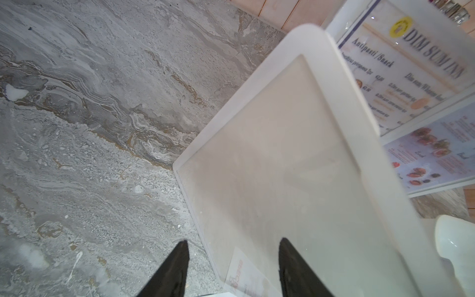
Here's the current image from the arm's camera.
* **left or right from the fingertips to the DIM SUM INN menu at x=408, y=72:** Right.
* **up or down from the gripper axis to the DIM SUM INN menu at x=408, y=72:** Up.
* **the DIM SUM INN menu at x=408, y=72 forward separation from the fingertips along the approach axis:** 102 millimetres.
